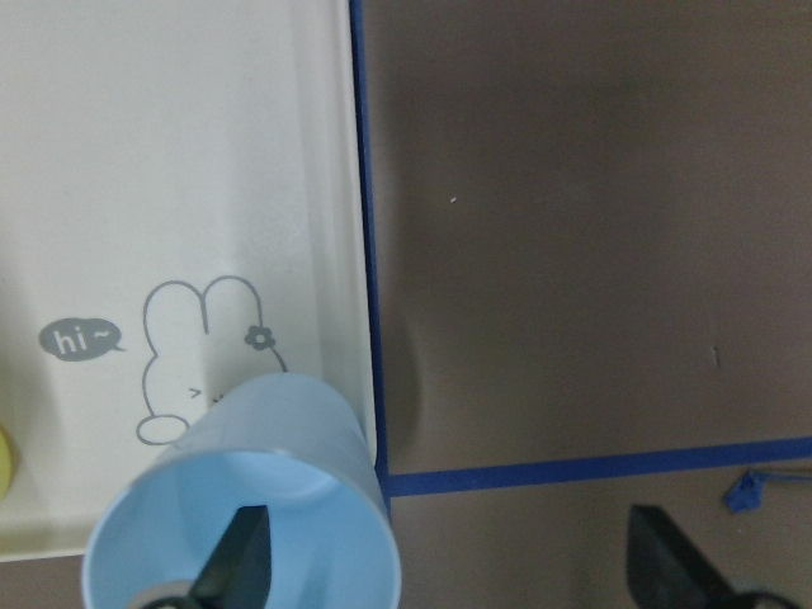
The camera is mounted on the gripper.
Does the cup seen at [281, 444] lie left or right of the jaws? left
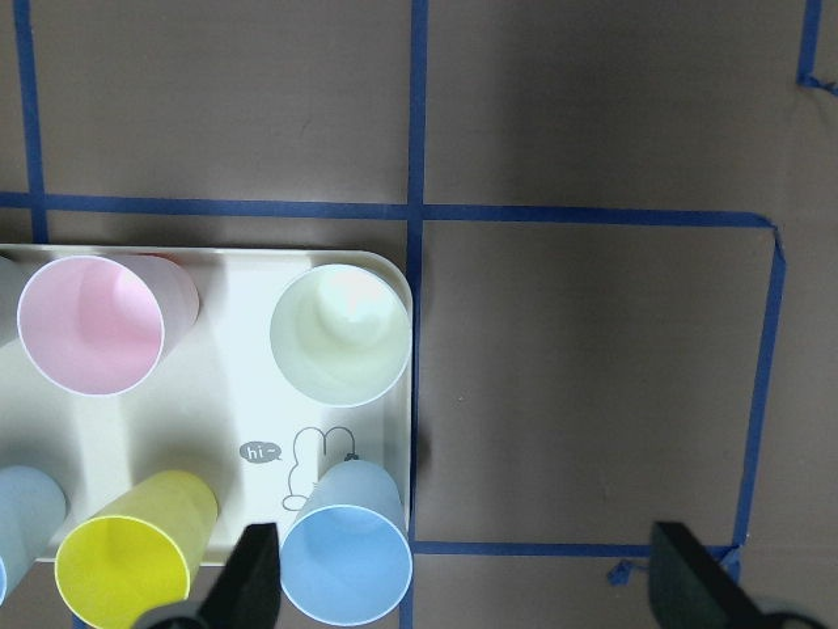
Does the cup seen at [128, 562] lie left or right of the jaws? left
